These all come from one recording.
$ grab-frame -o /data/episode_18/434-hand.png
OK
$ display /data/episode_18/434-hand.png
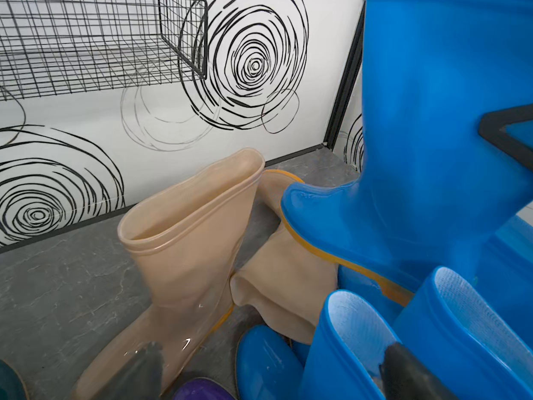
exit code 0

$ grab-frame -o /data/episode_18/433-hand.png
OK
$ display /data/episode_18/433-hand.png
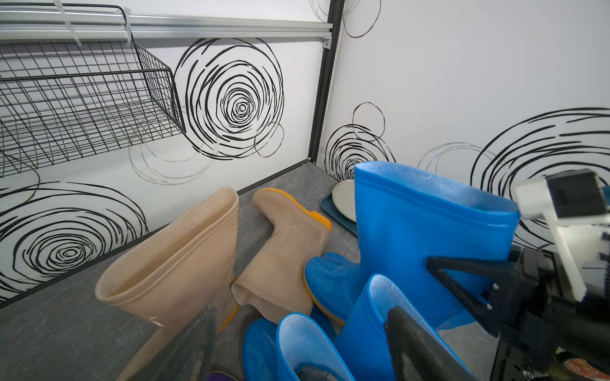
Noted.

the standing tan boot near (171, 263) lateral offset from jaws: Left: 5.5 in.
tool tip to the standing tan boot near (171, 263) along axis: 4.3 in.
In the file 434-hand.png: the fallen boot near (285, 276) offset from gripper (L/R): Right: 0.6 in.
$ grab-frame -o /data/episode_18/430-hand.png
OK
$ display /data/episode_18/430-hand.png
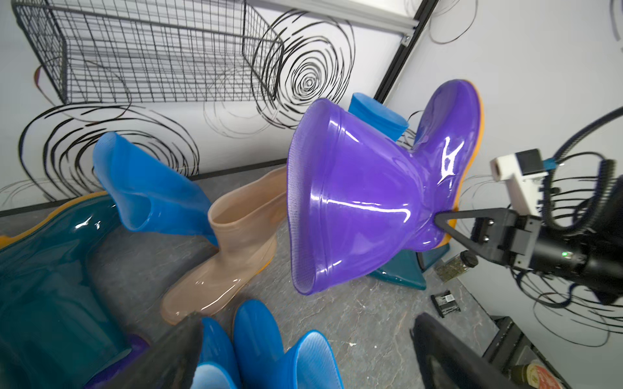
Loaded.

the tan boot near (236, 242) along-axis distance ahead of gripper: 7.2 in.
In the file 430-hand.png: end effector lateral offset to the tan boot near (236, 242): Left: 4.0 in.
